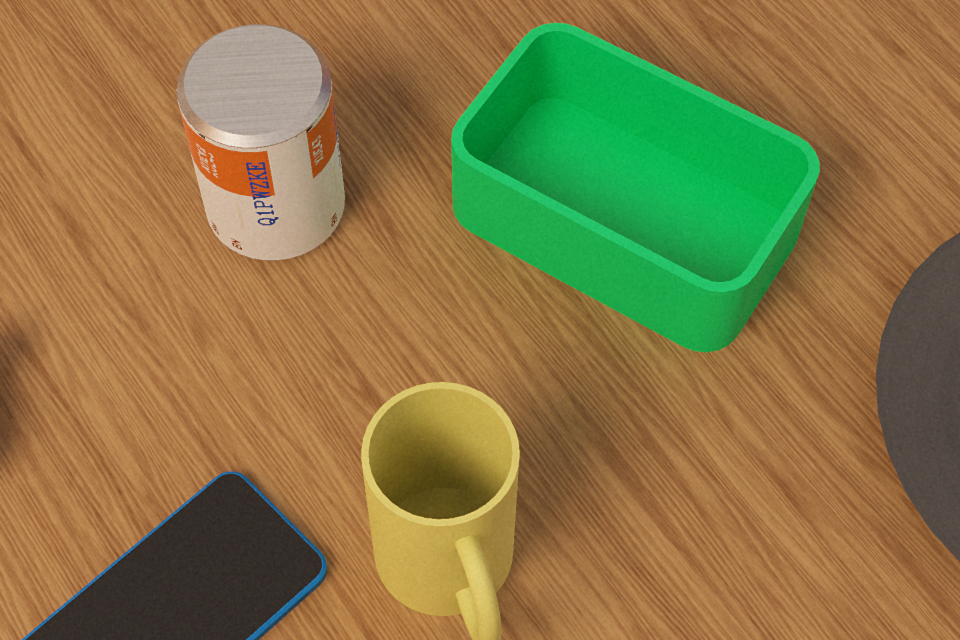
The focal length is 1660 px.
- Tell me the distance from the camera to the bin at column 631, row 182. Reply in plain English.
- About 89.3 centimetres from the camera.
- Compute the depth of the can at column 263, row 140 in camera coordinates. Reply in plain English.
- The camera is 77.7 centimetres from the can at column 263, row 140.
- Estimate how far from the lens the spot at pixel column 554, row 99 is. Reply in plain English.
- Estimated at 92.0 centimetres.
- If you stretched a string from the spot at pixel column 789, row 226 straight to the mug at column 443, row 477, how long would it be? Reply in plain English.
- About 21.1 centimetres.
- Estimate depth: the mug at column 443, row 477. Reply in plain English.
- Looks like 79.3 centimetres.
- Depth reading at the spot at pixel column 789, row 226? Reply in plain English.
- Maybe 82.0 centimetres.
- Between the spot at pixel column 261, row 104 and the spot at pixel column 516, row 27, what's closest to the camera? Reply in plain English.
- The spot at pixel column 261, row 104 is nearer.
